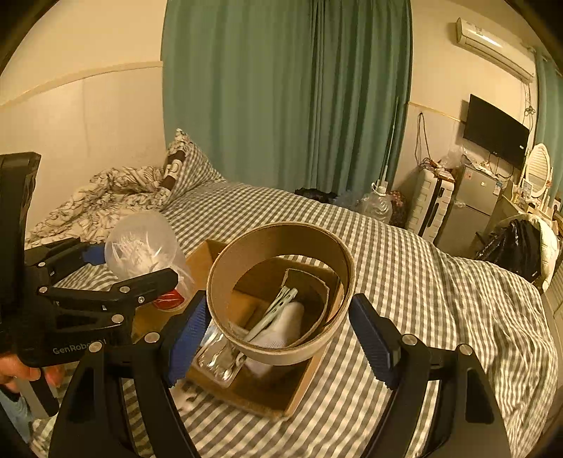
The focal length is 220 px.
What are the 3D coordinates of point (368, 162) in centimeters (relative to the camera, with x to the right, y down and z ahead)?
(85.5, -72.8, 192.3)

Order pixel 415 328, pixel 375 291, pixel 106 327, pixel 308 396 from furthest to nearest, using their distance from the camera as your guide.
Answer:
pixel 375 291 → pixel 415 328 → pixel 308 396 → pixel 106 327

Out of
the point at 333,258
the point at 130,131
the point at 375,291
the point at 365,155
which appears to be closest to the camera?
the point at 333,258

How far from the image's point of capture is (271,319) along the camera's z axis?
274 millimetres

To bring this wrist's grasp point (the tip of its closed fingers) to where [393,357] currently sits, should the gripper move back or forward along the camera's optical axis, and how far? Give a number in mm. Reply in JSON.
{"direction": "back", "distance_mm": 65}

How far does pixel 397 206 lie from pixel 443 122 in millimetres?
918

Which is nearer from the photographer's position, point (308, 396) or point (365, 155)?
point (308, 396)

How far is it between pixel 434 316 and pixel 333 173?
2019 mm

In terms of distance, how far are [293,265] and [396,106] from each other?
204.1cm

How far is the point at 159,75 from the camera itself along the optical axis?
559mm

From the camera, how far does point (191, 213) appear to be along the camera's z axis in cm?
56.7

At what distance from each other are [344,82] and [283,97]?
72.9cm

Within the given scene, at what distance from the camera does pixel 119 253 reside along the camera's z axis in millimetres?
131

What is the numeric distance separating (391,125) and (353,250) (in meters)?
1.826

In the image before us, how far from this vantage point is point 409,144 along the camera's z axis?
5.208 feet

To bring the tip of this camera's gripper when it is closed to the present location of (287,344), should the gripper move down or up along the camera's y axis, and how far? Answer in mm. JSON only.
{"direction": "down", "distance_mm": 96}

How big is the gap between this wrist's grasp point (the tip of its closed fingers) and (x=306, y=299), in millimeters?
186

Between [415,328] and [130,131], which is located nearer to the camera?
[415,328]

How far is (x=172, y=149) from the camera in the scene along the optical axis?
561mm

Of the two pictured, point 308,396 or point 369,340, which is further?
point 308,396

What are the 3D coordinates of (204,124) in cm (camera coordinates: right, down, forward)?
(-38.0, -55.1, 91.6)

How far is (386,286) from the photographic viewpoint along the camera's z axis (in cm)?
37.5

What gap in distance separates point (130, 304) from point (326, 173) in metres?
2.263

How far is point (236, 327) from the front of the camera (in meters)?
0.308

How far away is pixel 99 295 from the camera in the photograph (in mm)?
88

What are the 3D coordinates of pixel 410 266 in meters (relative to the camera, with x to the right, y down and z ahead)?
(0.283, 0.065, 0.415)

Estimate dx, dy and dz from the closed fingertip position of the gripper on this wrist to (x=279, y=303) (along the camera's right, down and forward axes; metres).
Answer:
(-0.004, 0.054, 0.157)
